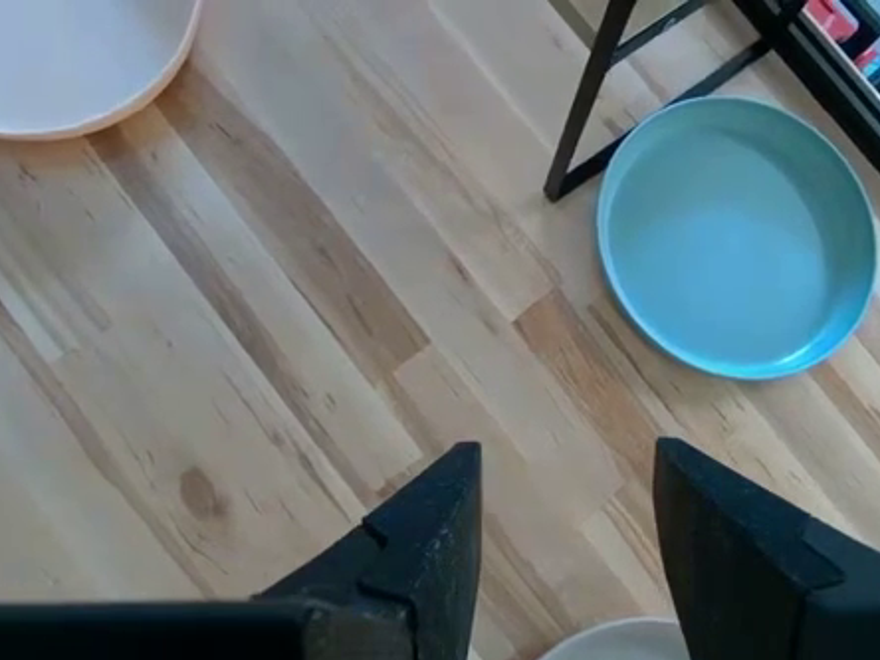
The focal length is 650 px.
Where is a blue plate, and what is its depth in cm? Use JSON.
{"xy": [734, 219], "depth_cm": 42.4}
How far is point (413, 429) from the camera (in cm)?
37.4
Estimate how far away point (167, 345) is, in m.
0.363
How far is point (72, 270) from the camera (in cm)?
36.3
